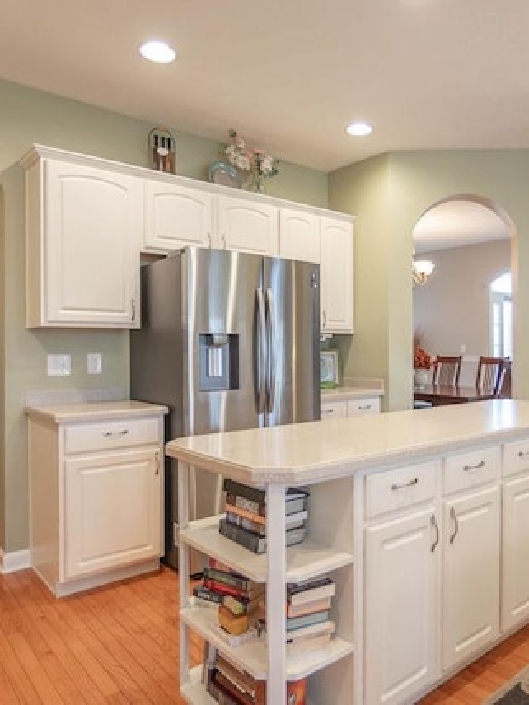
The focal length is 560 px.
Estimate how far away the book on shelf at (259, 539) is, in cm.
172.3
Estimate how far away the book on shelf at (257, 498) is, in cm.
172.9
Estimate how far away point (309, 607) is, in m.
1.639
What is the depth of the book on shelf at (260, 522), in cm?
172.3
